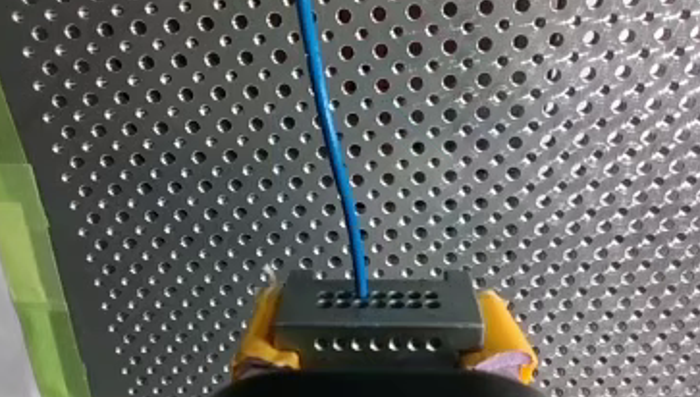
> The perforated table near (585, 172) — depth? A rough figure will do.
It's 14 inches away.
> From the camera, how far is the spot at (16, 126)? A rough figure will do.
15 inches.
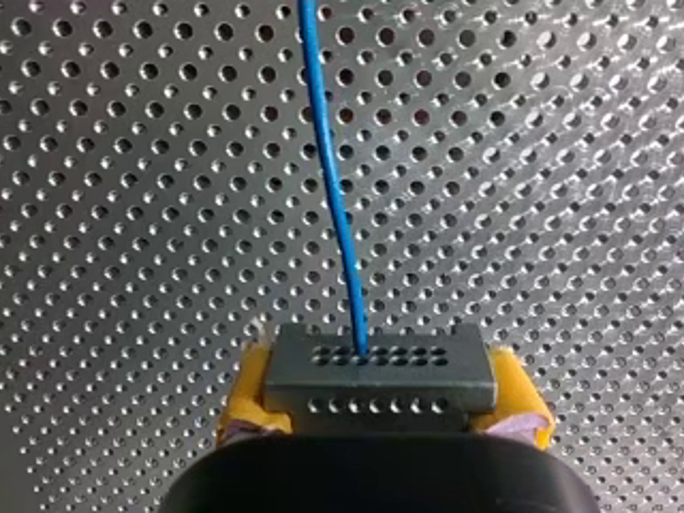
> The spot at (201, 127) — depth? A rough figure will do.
It's 14 inches away.
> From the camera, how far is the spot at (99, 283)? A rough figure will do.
16 inches.
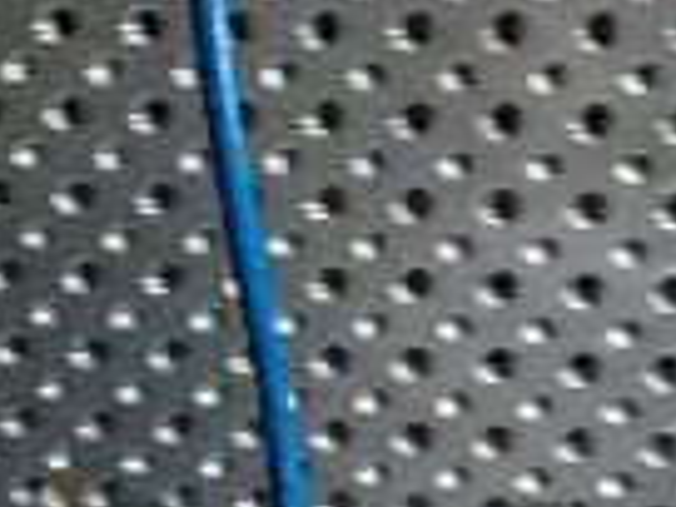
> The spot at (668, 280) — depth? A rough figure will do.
It's 14 inches away.
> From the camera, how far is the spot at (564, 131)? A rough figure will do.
13 inches.
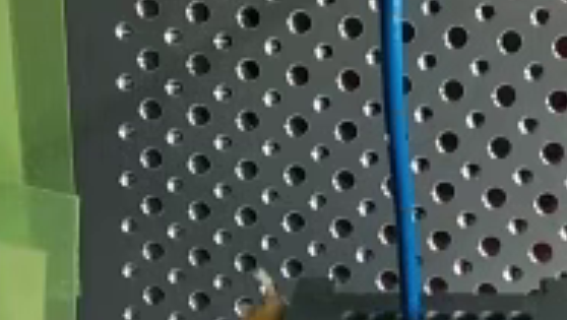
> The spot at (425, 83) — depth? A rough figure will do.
It's 14 inches away.
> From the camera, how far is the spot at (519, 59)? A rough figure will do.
13 inches.
